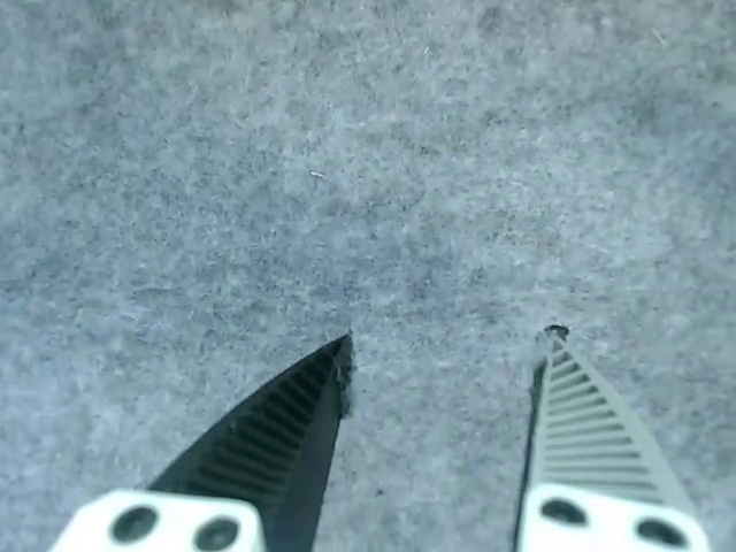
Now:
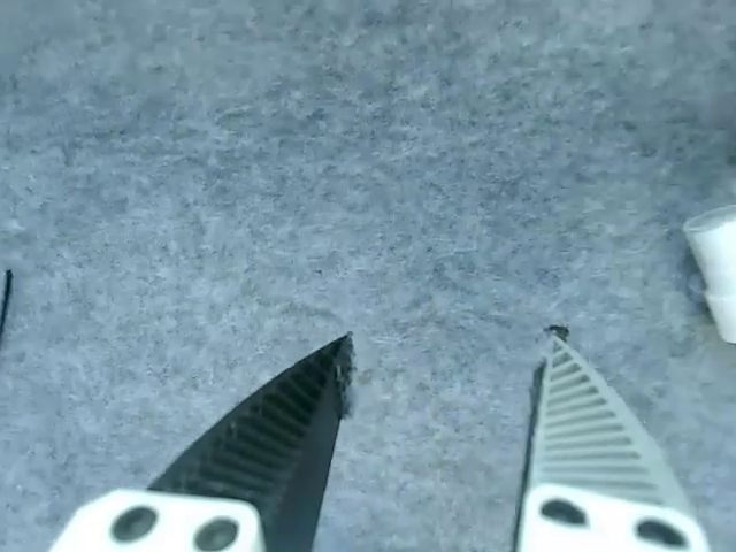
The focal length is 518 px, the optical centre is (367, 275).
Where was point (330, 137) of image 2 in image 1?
[272, 334]
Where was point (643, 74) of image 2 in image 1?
[658, 318]
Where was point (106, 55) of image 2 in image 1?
[10, 197]
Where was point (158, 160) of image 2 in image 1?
[49, 331]
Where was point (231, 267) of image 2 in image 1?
[119, 479]
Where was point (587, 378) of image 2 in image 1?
on the gripper
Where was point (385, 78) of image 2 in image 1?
[349, 276]
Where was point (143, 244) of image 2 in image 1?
[11, 432]
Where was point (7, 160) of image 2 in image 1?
out of view
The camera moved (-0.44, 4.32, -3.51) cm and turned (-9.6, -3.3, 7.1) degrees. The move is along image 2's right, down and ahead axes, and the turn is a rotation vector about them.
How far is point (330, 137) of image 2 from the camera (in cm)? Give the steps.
Match in image 1: (272, 334)
Lens distortion: small
With the camera's turn undone = (272, 334) rotated by (9.6, 3.3, -7.1) degrees = (306, 256)
Shift in y = 256 - 137 = 119 px
Pixels from centre = 256 - 275 = -19 px
Depth = (focal length * move down - pixels from centre * move ahead) / shift = (518 * 4.32 - (-19) * (-3.51)) / 119 = (2237.76 - 66.69) / 119 = 2171.07 / 119 = 18.2 cm
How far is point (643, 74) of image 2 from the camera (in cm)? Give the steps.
Match in image 1: (658, 318)
Lens distortion: small
With the camera's turn undone = (658, 318) rotated by (9.6, 3.3, -7.1) degrees = (698, 191)
Shift in y = 191 - 74 = 117 px
Pixels from centre = 191 - 275 = -84 px
Depth = (focal length * move down - pixels from centre * move ahead) / shift = (518 * 4.32 - (-84) * (-3.51)) / 117 = (2237.76 - 294.84) / 117 = 1942.92 / 117 = 16.6 cm
